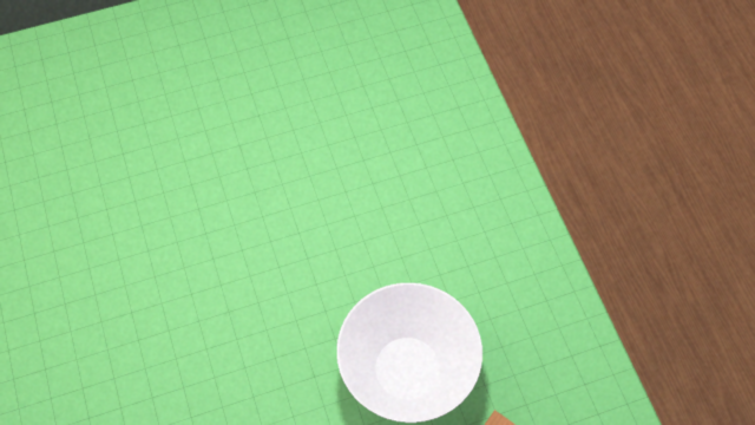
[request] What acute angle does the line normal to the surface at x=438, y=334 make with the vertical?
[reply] 57°.
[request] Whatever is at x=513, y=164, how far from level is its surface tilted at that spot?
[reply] 0°.
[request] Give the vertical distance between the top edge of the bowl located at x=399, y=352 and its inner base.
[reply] 5.0 centimetres.
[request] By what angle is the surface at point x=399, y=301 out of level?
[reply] 57°.
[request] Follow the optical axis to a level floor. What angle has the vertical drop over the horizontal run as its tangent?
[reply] 63°.
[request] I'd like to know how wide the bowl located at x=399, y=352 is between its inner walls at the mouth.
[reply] 12.2 centimetres.
